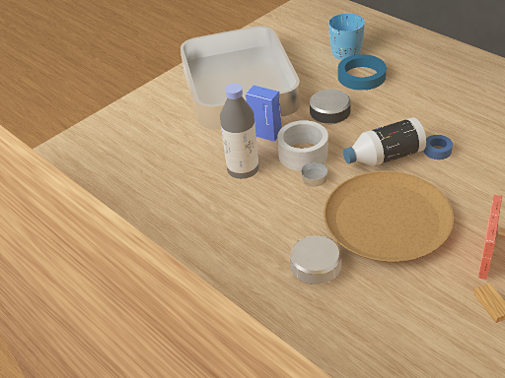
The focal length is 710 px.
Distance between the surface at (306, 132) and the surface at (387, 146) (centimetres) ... 17.3
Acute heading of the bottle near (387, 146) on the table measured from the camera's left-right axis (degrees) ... 21
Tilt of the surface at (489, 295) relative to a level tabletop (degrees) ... 0
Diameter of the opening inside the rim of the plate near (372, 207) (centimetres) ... 21.7
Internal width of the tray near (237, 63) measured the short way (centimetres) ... 20.9
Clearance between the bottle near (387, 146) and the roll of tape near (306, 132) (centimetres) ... 3.5
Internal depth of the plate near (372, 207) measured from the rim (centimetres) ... 1.5
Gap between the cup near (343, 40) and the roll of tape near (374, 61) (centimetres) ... 1.5
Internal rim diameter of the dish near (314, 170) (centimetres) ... 4.8
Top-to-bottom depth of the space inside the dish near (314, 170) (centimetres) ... 1.5
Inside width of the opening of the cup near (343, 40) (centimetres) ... 7.9
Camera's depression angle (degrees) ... 43
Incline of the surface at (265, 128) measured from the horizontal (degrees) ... 90
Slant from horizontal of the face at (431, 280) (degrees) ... 0
